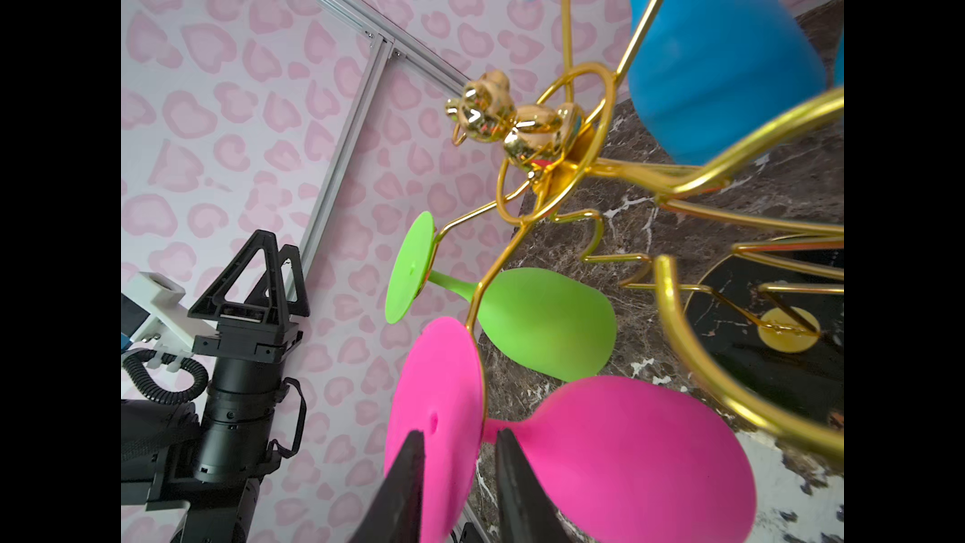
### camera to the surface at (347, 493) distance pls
0.628 meters

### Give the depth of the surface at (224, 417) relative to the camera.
0.242 meters

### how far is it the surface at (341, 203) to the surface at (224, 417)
0.433 meters

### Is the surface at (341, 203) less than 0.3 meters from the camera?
no

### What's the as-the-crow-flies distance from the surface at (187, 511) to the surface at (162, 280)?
0.186 meters

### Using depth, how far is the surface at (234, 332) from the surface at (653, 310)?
0.428 meters

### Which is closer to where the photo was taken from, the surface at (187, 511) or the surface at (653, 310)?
the surface at (187, 511)

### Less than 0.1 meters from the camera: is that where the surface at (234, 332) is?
no

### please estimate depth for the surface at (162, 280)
0.251 meters

